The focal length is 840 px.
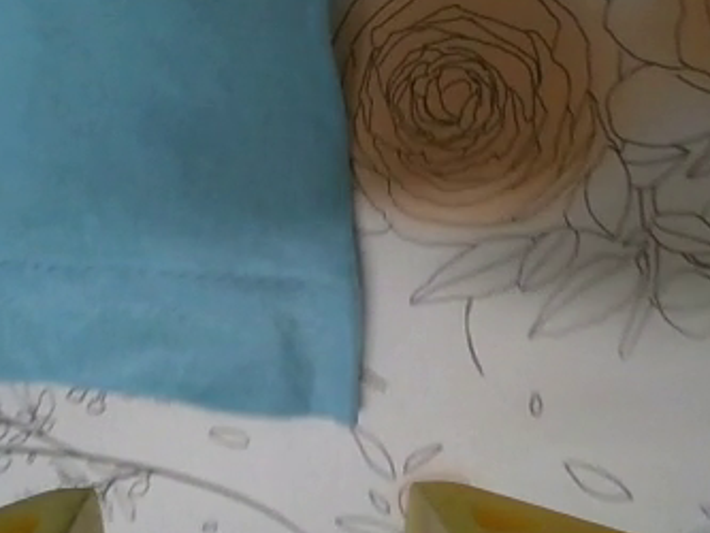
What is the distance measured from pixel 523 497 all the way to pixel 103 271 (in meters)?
0.07

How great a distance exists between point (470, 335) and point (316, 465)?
1.38 inches

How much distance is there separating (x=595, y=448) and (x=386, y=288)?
1.51 inches

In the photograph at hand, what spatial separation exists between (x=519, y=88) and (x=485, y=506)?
5.5 cm

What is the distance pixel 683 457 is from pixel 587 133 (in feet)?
0.16

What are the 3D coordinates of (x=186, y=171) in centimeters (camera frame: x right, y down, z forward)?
(-2.6, -1.5, 12.5)

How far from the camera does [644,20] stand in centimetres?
10.7

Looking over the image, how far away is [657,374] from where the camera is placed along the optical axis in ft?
0.41

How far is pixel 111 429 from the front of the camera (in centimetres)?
14.6

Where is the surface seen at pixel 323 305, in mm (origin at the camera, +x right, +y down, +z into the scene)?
(-5, 6, 128)

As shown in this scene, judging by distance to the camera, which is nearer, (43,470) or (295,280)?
(295,280)

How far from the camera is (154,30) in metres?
0.12

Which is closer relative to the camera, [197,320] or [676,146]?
[676,146]

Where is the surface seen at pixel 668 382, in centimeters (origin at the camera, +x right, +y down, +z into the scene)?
(4.3, 1.6, 12.4)

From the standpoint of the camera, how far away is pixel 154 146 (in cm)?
12.5

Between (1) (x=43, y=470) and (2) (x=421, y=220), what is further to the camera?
(1) (x=43, y=470)

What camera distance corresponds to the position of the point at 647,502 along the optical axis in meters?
0.13

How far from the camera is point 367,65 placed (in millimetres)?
115

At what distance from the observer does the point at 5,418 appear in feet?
0.49

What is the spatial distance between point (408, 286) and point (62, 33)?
64 mm

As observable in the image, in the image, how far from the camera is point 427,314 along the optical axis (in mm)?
127
